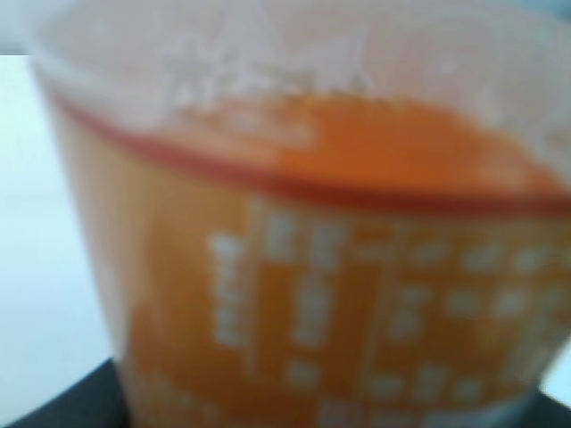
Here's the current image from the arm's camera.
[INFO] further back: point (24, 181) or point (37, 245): point (24, 181)
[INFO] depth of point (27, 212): 25.3 centimetres
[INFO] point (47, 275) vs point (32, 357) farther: point (47, 275)
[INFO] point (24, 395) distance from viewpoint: 17.8 centimetres
